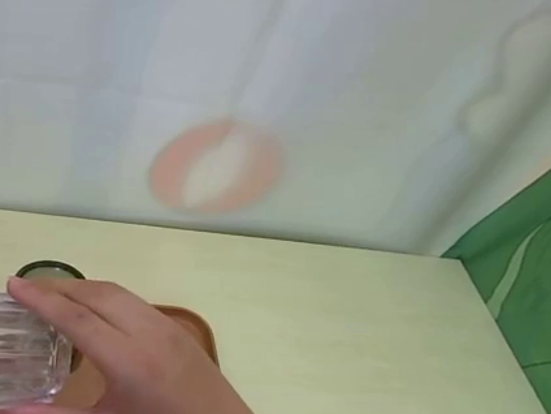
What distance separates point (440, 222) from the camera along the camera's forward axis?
0.87 metres

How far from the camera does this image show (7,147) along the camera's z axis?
0.62 metres

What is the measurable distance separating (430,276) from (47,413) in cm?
61.1

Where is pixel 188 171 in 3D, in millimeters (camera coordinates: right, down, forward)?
(-91, -41, 723)

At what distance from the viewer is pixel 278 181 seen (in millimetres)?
769

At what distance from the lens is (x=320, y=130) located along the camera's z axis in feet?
2.39

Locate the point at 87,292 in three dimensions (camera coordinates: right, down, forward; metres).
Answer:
(-0.100, 0.051, 0.360)

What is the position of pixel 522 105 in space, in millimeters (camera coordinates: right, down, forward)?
(237, -110, 761)

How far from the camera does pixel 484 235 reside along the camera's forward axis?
0.86 m

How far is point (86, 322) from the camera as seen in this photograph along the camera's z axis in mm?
338

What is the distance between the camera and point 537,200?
2.600 ft

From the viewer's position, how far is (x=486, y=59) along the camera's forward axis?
70.7cm

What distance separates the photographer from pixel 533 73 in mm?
732
